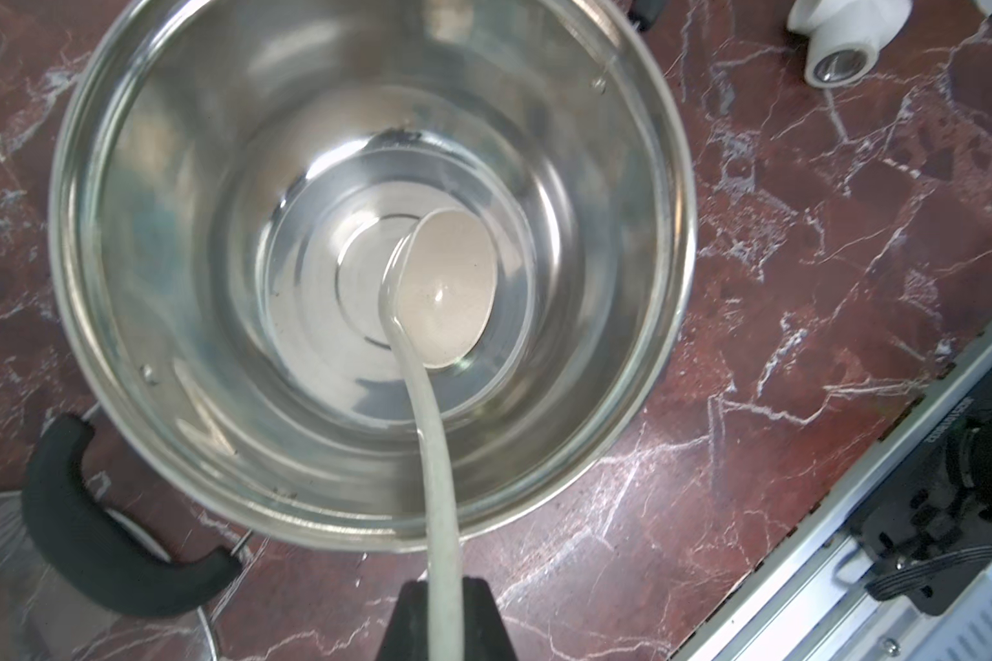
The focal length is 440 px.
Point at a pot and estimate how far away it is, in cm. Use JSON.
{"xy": [298, 104], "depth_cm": 24.3}
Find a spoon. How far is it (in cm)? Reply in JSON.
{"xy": [437, 293], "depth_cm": 25.8}
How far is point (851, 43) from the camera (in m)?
0.29
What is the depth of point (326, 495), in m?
0.19
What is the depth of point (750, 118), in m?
0.32
